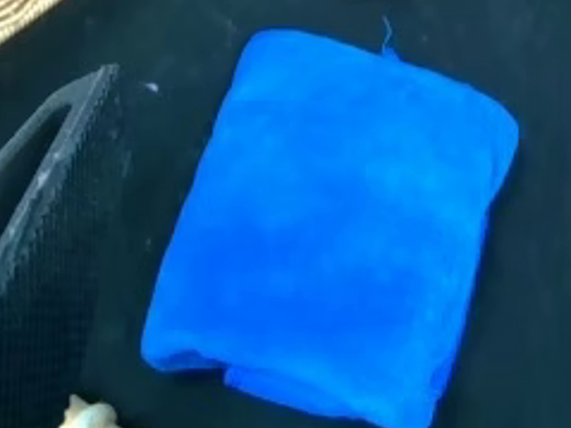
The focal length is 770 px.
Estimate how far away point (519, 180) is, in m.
0.357
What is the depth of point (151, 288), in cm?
30.1
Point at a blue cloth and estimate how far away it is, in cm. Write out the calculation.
Position in the image: (326, 245)
Opposite edges: (191, 189), (473, 271)
Size in pixels = √((473 - 191)² + (271 - 189)²) = 294 px
True size ≈ 11.5 cm
Depth = focal length × true size / size in pixels = 770 × 11.5 / 294 = 30.1 cm
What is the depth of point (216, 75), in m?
0.358
